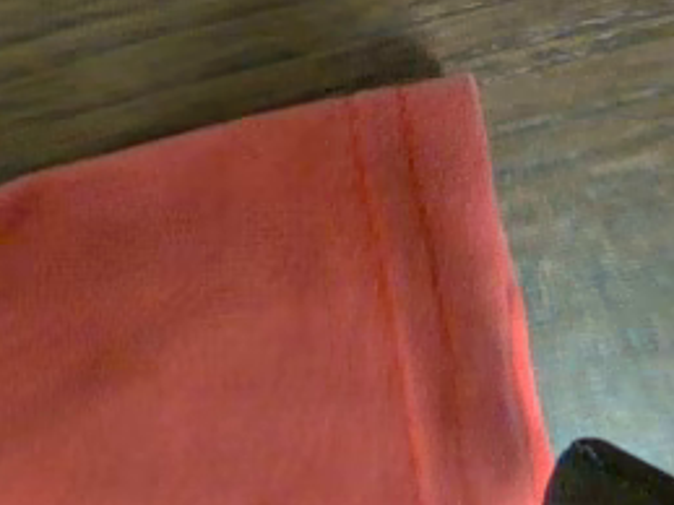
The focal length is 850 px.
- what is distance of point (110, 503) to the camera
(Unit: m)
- Around 0.119 m
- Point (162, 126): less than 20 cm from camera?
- Yes
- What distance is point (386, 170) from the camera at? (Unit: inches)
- Around 4.7 in
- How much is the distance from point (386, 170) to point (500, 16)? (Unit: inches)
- Around 1.0 in
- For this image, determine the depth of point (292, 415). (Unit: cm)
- Around 12.1 cm
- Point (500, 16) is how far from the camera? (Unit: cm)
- Around 11.9 cm
